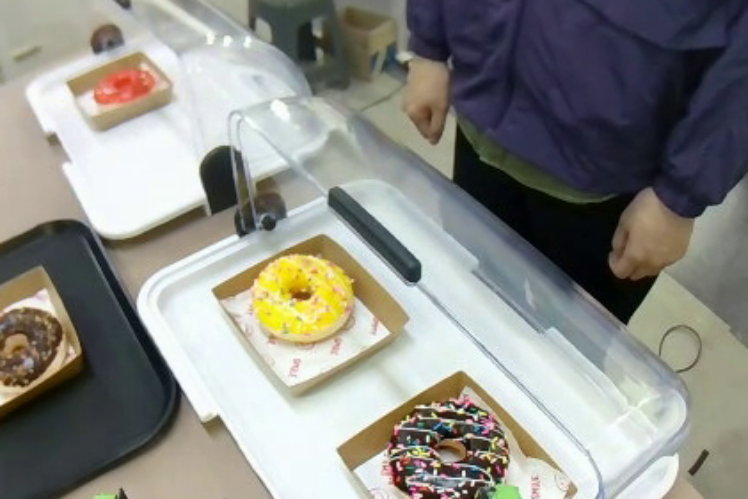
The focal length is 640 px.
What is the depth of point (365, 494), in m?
0.474
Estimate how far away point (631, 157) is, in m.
0.581
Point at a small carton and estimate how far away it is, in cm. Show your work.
Position in the image: (301, 366)
Endpoints: (249, 347), (368, 274)
Size in the image = √((368 − 249)² + (347 − 274)²) = 140 px
Actual size ≈ 13.1 cm
Distance = focal length × actual size ÷ size in the image = 640 × 13.1 ÷ 140 = 59.9 cm
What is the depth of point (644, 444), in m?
0.347
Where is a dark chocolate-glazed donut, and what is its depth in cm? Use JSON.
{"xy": [20, 341], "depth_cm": 56.4}
